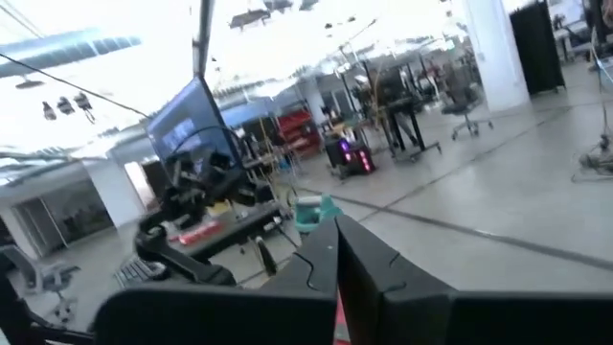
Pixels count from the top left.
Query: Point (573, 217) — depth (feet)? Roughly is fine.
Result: 7 ft.
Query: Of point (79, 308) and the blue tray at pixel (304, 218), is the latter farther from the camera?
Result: No.
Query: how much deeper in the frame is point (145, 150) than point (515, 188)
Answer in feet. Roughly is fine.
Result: 9 ft.
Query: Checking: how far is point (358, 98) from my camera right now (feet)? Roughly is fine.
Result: 18 ft.
